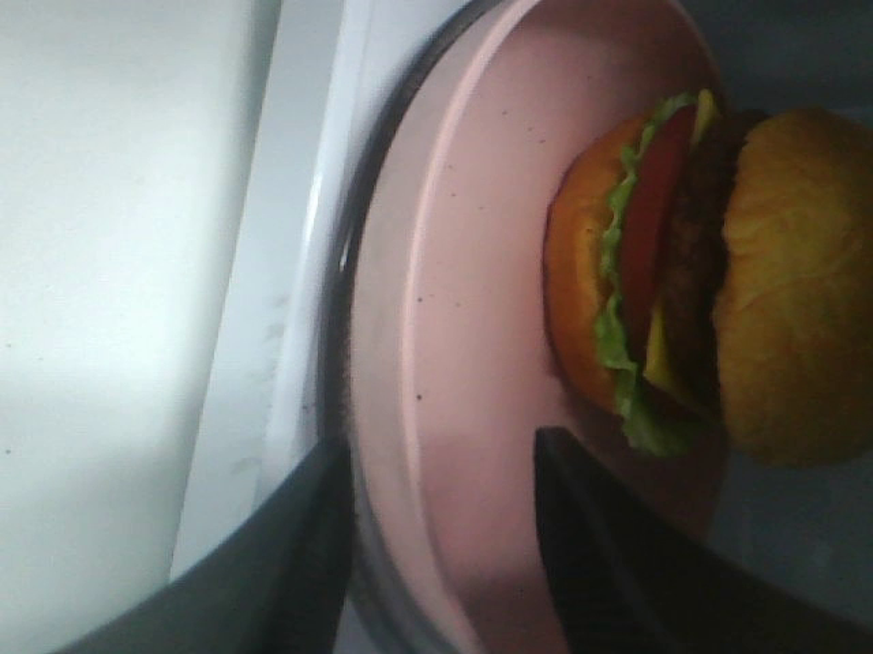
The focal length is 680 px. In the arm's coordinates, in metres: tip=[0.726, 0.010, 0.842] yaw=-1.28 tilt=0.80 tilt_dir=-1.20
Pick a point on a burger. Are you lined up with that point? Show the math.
Burger: at (681, 273)
Spot straight below the gripper: (372, 445)
Error right in the image: about 0.098 m
Error up in the image: about 0.020 m
Image right, in the arm's axes = (cos(yaw), sin(yaw)) = (cos(-1.28), sin(-1.28)) = (0.287, -0.958)
Image up, in the arm's axes = (-sin(yaw), cos(yaw)) = (0.958, 0.287)
Move = error right * image right + error up * image up = 0.098 * (0.287, -0.958) + 0.020 * (0.958, 0.287) = (0.047, -0.088) m
New position = tip + move = (0.726, 0.010) + (0.047, -0.088) = (0.773, -0.078) m
Distance to move = sqrt(0.047^2 + (-0.088)^2) = 0.100 m
Lined up (within 0.02 m)? 0.100 >= 0.02, so no
